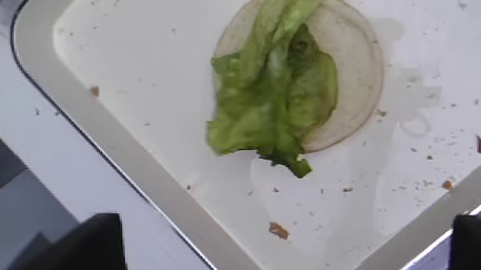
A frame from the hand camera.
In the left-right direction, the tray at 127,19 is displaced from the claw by 94 mm left.
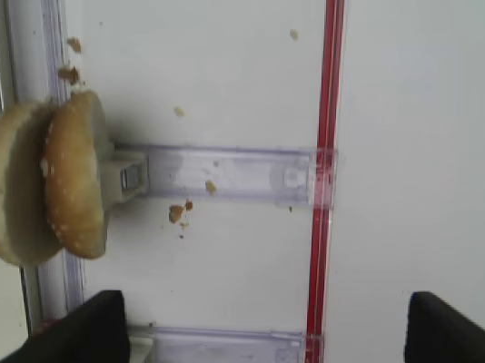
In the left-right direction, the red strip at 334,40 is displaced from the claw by 40 mm right.
